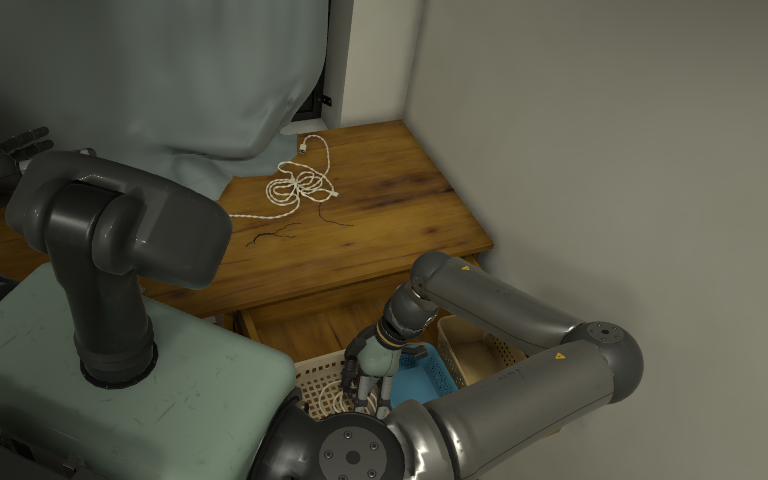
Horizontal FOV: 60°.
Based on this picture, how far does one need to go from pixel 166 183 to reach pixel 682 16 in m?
0.786

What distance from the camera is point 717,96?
929mm

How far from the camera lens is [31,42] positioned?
3.941ft

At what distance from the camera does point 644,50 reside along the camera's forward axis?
1029 millimetres

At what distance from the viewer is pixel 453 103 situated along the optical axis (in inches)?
61.89

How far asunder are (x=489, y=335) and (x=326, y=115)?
0.766 meters

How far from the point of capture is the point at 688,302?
1.049 meters

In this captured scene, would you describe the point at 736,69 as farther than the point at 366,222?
No

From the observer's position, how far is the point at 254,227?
1.452 metres

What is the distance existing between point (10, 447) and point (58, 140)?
975mm

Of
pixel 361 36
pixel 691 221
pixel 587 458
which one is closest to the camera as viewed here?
pixel 691 221

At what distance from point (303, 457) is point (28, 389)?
252 mm

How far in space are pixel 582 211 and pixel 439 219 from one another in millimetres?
399

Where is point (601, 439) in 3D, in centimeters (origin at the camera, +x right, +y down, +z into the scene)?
(42.7, 39.2, 131.6)

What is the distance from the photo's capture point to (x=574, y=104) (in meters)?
1.196

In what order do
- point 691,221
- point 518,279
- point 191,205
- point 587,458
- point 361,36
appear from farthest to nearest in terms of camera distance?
point 361,36 → point 518,279 → point 587,458 → point 691,221 → point 191,205

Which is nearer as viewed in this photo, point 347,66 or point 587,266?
point 587,266

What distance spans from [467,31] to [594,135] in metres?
0.441

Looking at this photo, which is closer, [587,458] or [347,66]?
[587,458]

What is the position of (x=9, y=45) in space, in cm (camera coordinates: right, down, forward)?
(-67.1, -34.9, 120.1)

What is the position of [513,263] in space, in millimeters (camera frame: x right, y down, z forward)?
(285, 52, 1476)

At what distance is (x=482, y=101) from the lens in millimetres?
1460

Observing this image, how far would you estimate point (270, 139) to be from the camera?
5.200 feet
